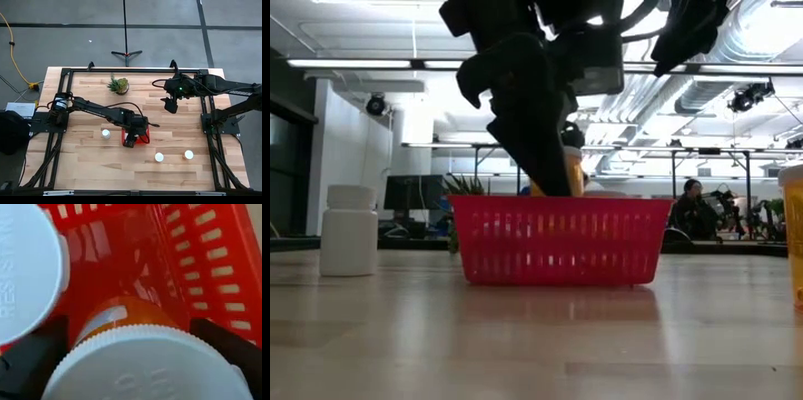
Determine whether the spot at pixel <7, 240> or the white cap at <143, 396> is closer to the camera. the white cap at <143, 396>
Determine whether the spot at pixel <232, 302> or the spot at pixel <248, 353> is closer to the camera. the spot at pixel <248, 353>
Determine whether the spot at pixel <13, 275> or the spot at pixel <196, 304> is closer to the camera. the spot at pixel <13, 275>
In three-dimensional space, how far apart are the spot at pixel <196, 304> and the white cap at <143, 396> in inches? around 3.7 in
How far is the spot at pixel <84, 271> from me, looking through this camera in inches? around 6.1 in
